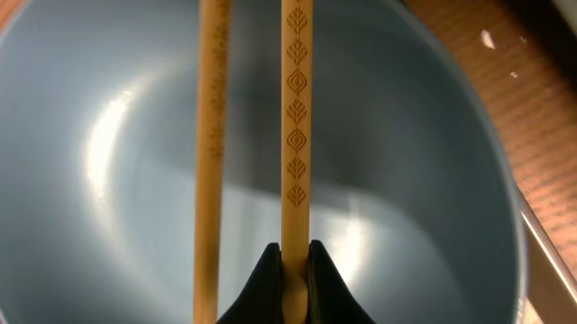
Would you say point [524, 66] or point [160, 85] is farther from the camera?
Point [160, 85]

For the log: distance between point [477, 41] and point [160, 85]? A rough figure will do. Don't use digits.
Thirteen centimetres

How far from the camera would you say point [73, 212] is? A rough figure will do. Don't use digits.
Fourteen centimetres

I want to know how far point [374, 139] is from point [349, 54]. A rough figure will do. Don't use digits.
Four centimetres

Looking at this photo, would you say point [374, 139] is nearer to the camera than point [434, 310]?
Nope

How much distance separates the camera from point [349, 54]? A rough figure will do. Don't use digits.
Twelve centimetres

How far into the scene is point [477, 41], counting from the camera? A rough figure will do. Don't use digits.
Eleven centimetres

